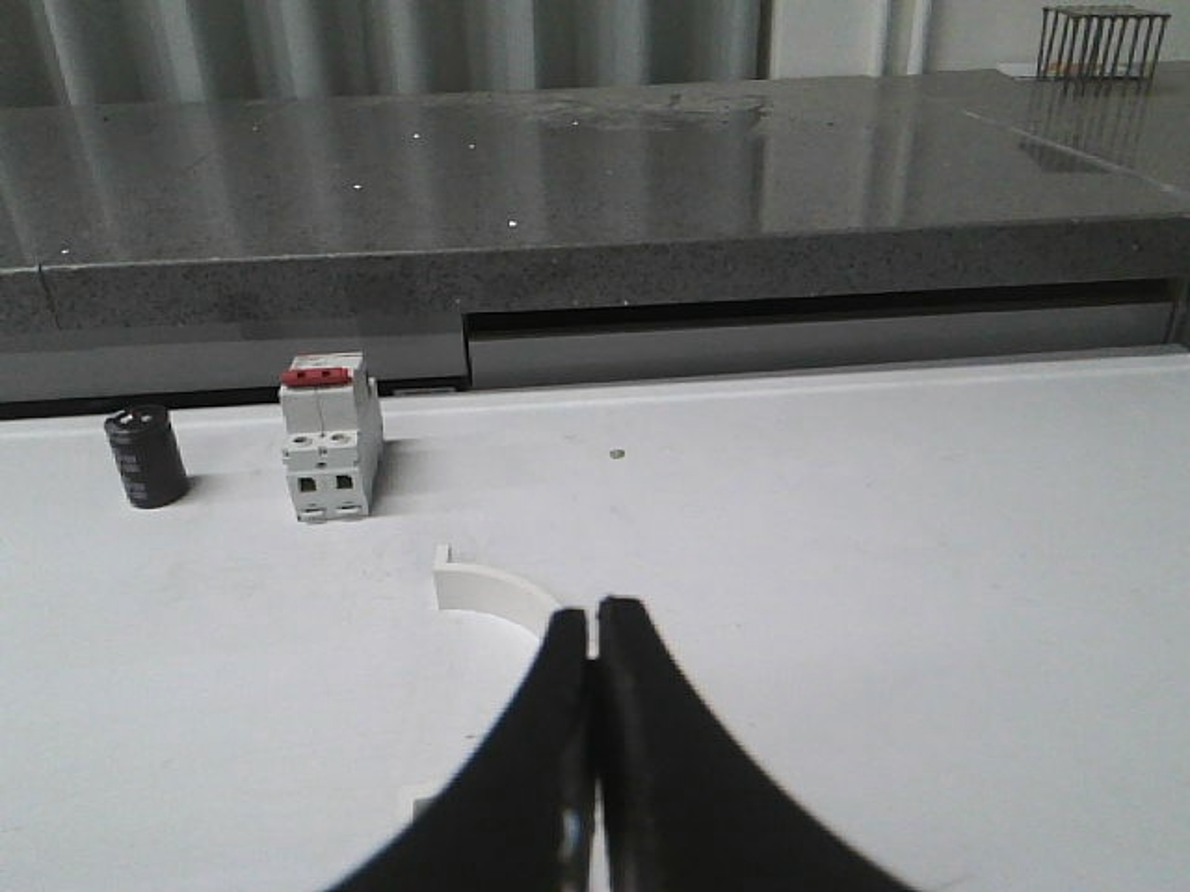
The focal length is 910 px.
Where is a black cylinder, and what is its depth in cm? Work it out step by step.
Position in the image: (142, 441)
Edges: (131, 407), (164, 504)
Span in pixels = √((164 - 131)² + (504 - 407)²) = 102 px
Physical span ≈ 5.1 cm
Depth = focal length · physical span / span in pixels = 910 · 5.1 / 102 = 45.5 cm
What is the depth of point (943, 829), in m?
0.294
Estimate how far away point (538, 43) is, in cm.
97.4
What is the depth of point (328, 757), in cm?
32.6
